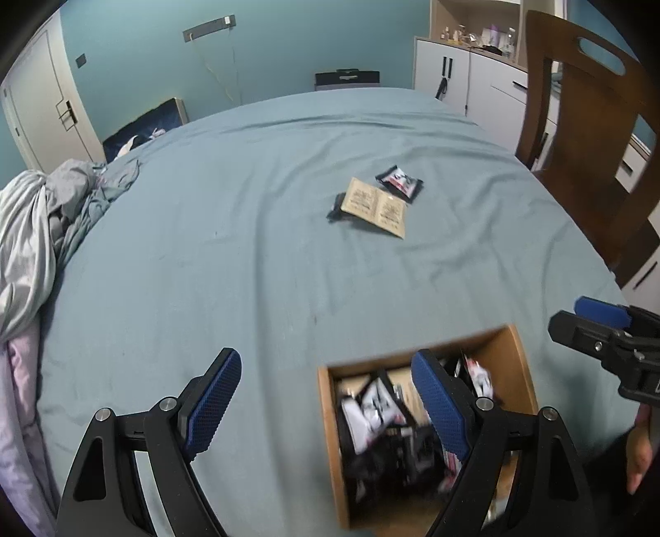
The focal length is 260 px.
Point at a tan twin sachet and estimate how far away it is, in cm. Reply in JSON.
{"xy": [375, 206], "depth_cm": 33.5}
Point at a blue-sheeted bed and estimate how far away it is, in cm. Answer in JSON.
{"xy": [247, 248], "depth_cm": 33.3}
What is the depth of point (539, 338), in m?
0.232
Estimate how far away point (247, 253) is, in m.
0.328
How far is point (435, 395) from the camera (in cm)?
8.5
